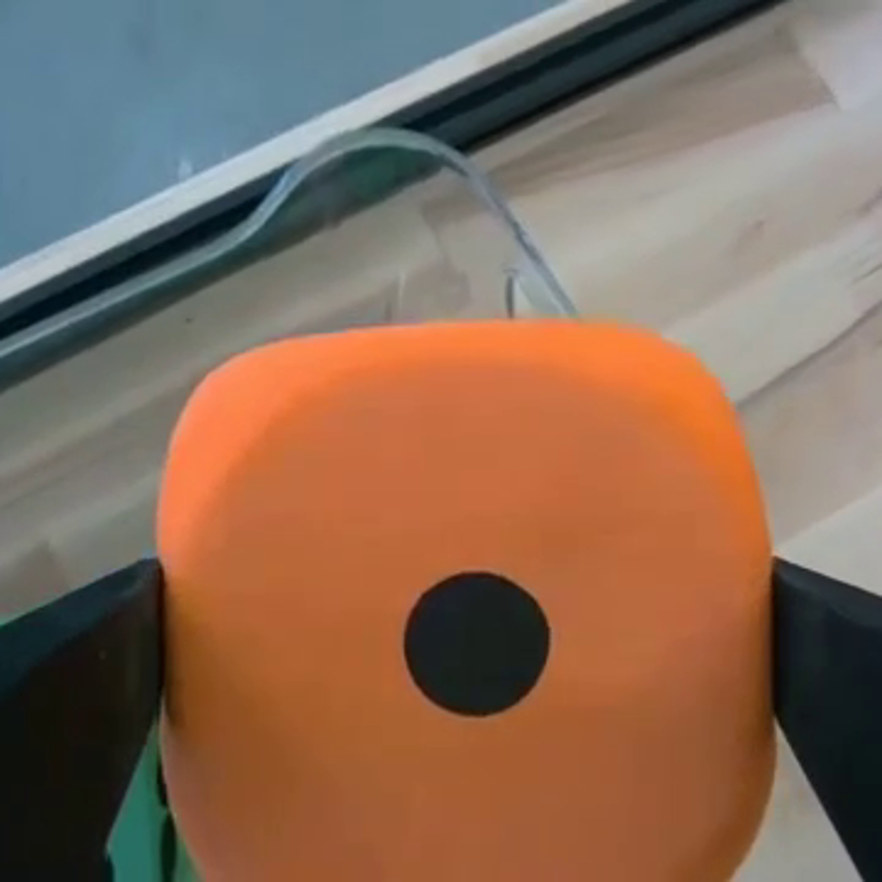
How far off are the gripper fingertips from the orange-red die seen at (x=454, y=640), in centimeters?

1.6 centimeters

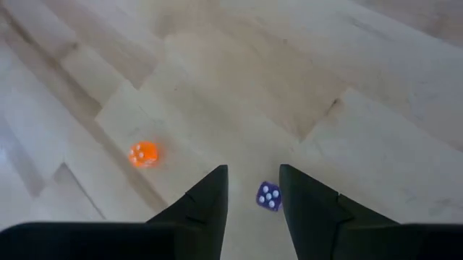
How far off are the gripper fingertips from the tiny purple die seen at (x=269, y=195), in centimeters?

3.4 centimeters

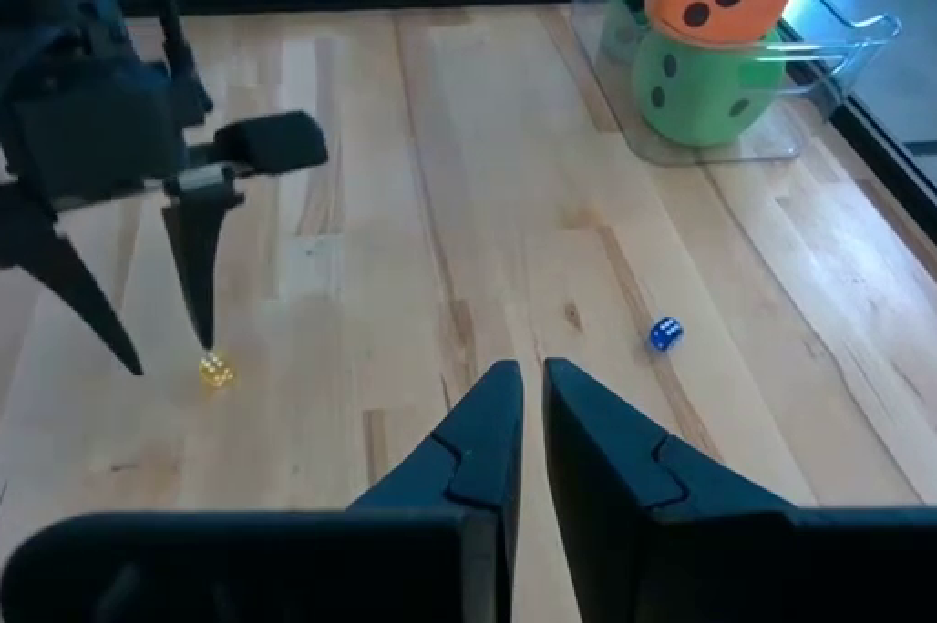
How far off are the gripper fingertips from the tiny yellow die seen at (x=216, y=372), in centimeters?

25.7 centimeters

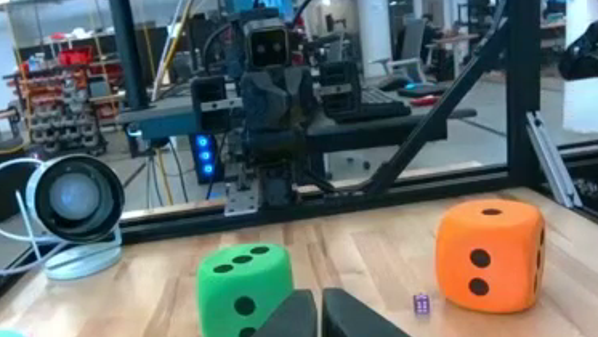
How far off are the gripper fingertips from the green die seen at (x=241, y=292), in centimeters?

30.8 centimeters

